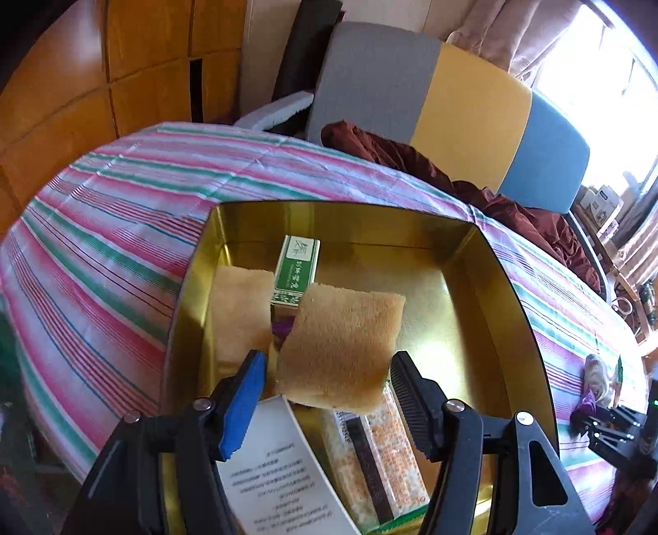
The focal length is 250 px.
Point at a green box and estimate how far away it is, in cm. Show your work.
Position in the image: (296, 272)
Endpoints: (275, 268), (315, 275)
Size in pixels = sqrt((315 - 275)^2 + (275 - 268)^2) = 41 px
True size: about 3.1 cm
Distance from the camera = focal length * true size / size in pixels = 250 * 3.1 / 41 = 18.9 cm
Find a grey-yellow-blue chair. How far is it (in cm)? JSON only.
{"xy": [452, 99], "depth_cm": 60.6}
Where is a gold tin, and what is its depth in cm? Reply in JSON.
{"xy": [473, 264], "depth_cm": 25.1}
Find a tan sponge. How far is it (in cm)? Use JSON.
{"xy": [341, 346], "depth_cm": 11.5}
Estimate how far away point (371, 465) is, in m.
0.122
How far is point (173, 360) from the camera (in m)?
0.125
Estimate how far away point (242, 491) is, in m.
0.084
